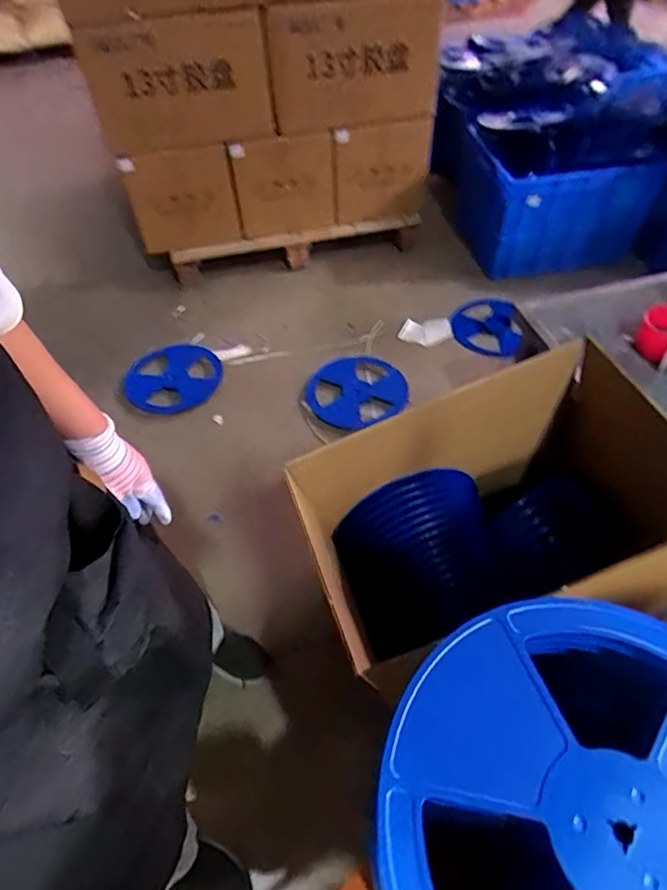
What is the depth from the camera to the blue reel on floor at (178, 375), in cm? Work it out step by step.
Opposite edges: (122, 395), (222, 364)
Actual span across the view ≈ 35.5 cm
Apparent span = √((222 − 122)² + (395 − 364)²) = 105 px
Focal length ≈ 530 px
Distance = focal length × actual span ÷ apparent span = 530 × 35.5 ÷ 105 = 179.2 cm
